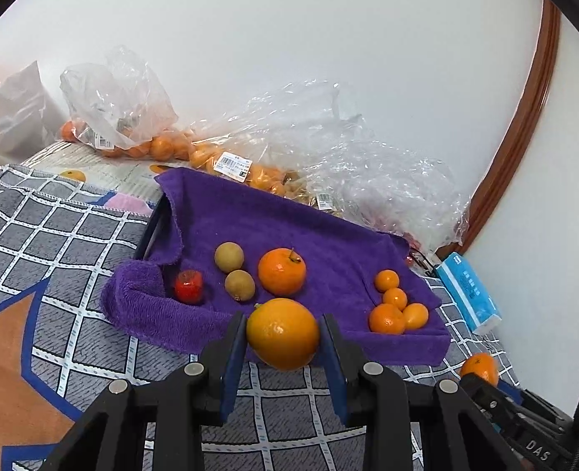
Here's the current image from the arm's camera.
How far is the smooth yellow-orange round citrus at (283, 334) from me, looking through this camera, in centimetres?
10.1 cm
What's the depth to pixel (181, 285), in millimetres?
165 mm
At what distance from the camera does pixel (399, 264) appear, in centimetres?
35.3 cm
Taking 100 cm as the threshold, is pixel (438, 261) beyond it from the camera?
no
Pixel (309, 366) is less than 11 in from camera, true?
yes
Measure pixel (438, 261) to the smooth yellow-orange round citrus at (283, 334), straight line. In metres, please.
0.632 m
